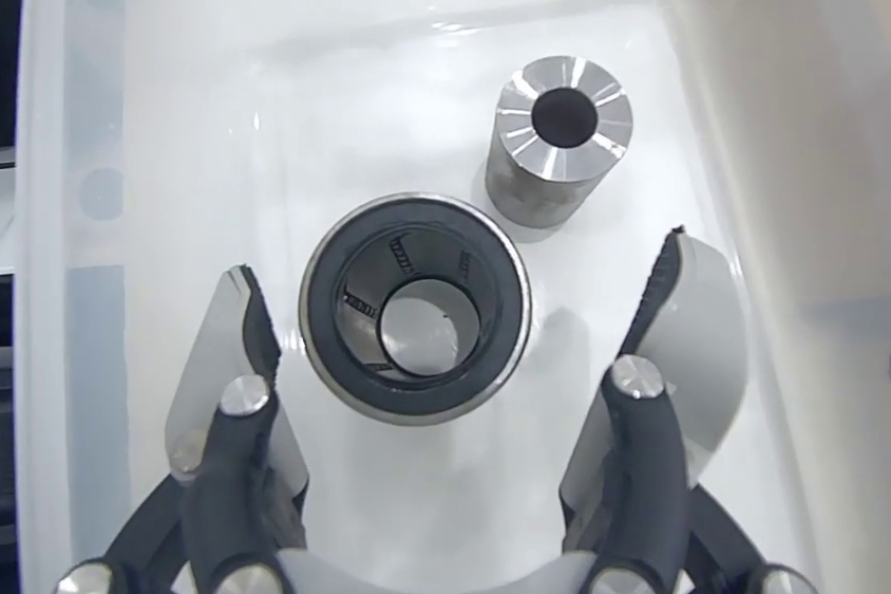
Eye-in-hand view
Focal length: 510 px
**Guess the length of the collet seen at 539,187.**
Around 5.6 cm long.

**Not the pixel distance, the real one: how far is the bearing seen at 419,403 from the collet seen at 539,187?**
About 6.9 cm, straight-line.

**How far back from the lens is the collet seen at 539,187?**
Roughly 14.2 cm from the viewpoint.

